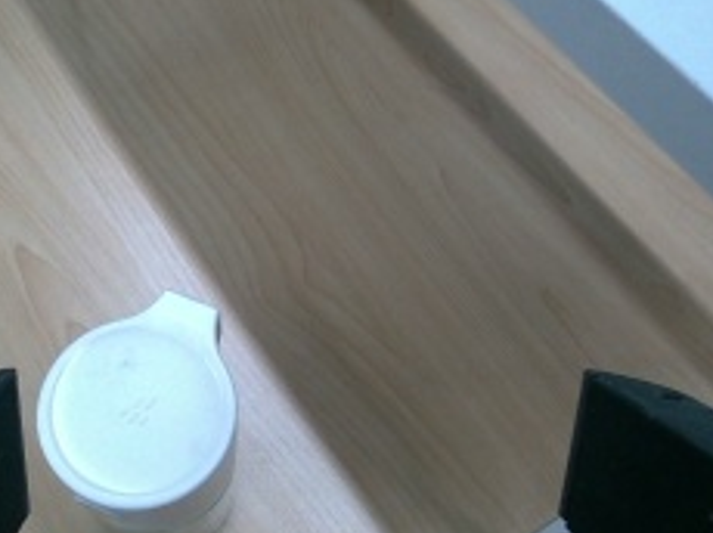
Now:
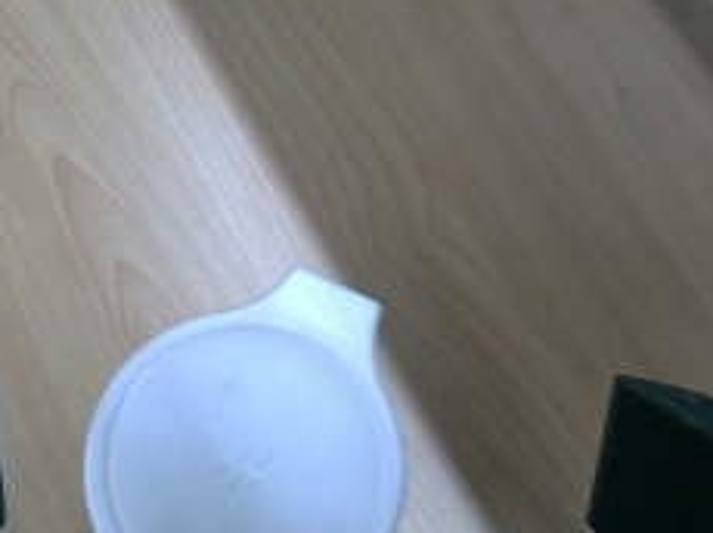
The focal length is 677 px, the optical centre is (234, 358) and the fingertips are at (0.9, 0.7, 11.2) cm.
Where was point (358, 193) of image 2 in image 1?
[249, 258]
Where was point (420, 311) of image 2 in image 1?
[301, 342]
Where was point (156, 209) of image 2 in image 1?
[95, 279]
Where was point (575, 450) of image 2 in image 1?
[427, 438]
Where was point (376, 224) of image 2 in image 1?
[265, 280]
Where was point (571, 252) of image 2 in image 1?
[414, 291]
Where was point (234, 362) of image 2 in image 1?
[129, 349]
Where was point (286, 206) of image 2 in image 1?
[195, 270]
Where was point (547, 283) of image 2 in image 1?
[397, 315]
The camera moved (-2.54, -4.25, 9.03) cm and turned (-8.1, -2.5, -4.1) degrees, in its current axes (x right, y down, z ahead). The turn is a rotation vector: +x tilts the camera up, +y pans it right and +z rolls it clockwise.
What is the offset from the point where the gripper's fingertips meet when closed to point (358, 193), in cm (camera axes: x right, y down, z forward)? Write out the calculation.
Same point in image 1: (249, 258)
Lens distortion: small
Without the rotation = (249, 258) rotated by (8.1, 2.5, 4.1) degrees = (290, 160)
Disparity in x = 290 - 358 = -68 px
Pixels from centre = 290 - 234 = 56 px
Depth = (focal length · move right - pixels from centre · move ahead) / disparity = (677 · (-2.54) - 56 · 9.03) / (-68) = (-1719.58 - 505.68) / (-68) = -2225.26 / (-68) = 32.7 cm
Right of the camera = (x - centre x) · depth / focal length = (358 - 234) · 32.7 / 677 = 6.0 cm
Down from the camera = (y - centre y) · depth / focal length = (193 - 358) · 32.7 / 677 = -8.0 cm
Offset = (right, down, depth) - fingertips = (6.0, -8.0, 32.7) - (0.9, 0.7, 11.2) = (5.1, -8.7, 21.5) cm
Is that point where the fingertips would close? no
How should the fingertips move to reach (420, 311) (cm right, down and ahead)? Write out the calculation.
Same point in image 1: (301, 342)
Lens distortion: small
Without the rotation = (301, 342) rotated by (8.1, 2.5, 4.1) degrees = (337, 251)
Disparity in x = 337 - 420 = -83 px
Pixels from centre = 337 - 234 = 103 px
Depth = (focal length · move right - pixels from centre · move ahead) / disparity = (677 · (-2.54) - 103 · 9.03) / (-83) = (-1719.58 - 930.09) / (-83) = -2649.67 / (-83) = 31.9 cm
Right of the camera = (x - centre x) · depth / focal length = (420 - 234) · 31.9 / 677 = 8.8 cm
Down from the camera = (y - centre y) · depth / focal length = (311 - 358) · 31.9 / 677 = -2.2 cm
Offset = (right, down, depth) - fingertips = (8.8, -2.2, 31.9) - (0.9, 0.7, 11.2) = (7.9, -2.9, 20.7) cm
Is that point where the fingertips would close? no
